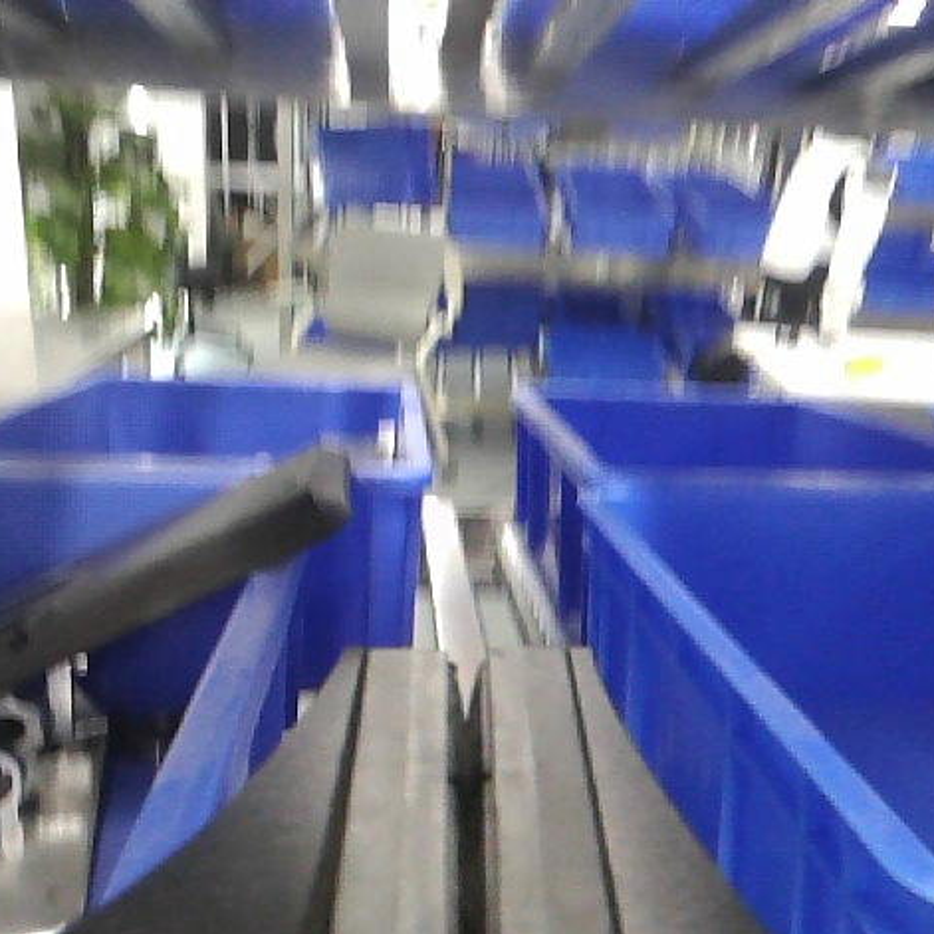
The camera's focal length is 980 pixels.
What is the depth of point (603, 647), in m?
0.581
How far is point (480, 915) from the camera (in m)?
0.078
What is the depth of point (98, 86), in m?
0.838
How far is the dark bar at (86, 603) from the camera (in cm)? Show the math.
Real span ≈ 4.0 cm
Edge pixels: (70, 570), (105, 642)
Apparent span = √((105 − 70)² + (642 − 570)²) = 80 px
Depth = focal length × real span / apparent span = 980 × 4.0 / 80 = 49.0 cm
